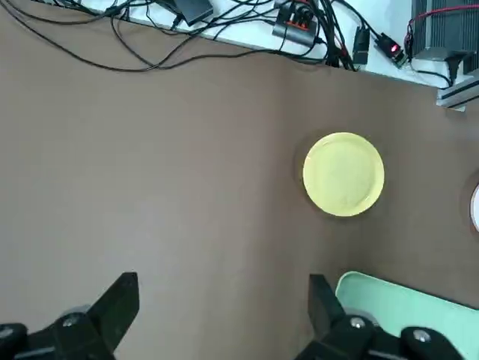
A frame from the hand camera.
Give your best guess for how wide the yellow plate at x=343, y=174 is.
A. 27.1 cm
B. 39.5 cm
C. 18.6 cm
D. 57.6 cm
C
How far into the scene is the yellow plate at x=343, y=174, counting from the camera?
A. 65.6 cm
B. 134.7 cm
A
